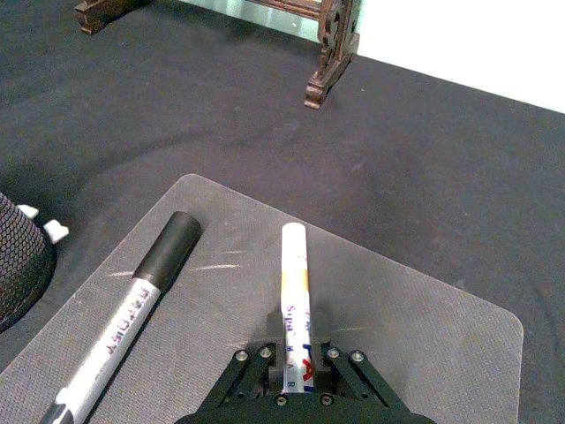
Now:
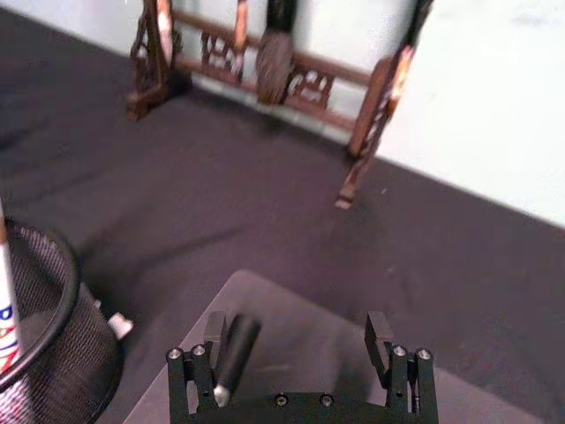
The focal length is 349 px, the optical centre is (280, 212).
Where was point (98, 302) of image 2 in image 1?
[33, 210]
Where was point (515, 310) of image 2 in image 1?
[503, 204]
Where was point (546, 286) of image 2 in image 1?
[544, 178]
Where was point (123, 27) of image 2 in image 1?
out of view
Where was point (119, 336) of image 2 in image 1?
[53, 241]
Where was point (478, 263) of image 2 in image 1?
[465, 157]
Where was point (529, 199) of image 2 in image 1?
[534, 84]
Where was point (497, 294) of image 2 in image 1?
[483, 188]
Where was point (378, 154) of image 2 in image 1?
[359, 54]
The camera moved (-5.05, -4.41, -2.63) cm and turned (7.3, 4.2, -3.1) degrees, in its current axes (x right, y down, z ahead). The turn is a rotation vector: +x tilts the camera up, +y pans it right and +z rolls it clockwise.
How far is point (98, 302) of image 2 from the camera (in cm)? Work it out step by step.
In image 1: (33, 210)
Lens distortion: small
With the camera's turn undone = (33, 210) rotated by (-7.3, -4.2, 3.1) degrees = (-10, 241)
Parallax in x = -10 - 98 = -108 px
Pixels from centre = -10 - 280 = -290 px
Depth = (focal length * move right - pixels from centre * move ahead) / parallax = (349 * (-5.05) - (-290) * (-2.63)) / (-108) = (-1762.45 - 762.7) / (-108) = -2525.15 / (-108) = 23.4 cm
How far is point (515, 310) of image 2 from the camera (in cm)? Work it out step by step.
In image 1: (503, 204)
Lens distortion: small
With the camera's turn undone = (503, 204) rotated by (-7.3, -4.2, 3.1) degrees = (469, 259)
Parallax in y = 259 - 310 = -51 px
Pixels from centre = 259 - 212 = 47 px
Depth = (focal length * move down - pixels from centre * move ahead) / parallax = (349 * (-4.41) - 47 * (-2.63)) / (-51) = (-1539.09 - (-123.61)) / (-51) = -1415.48 / (-51) = 27.8 cm
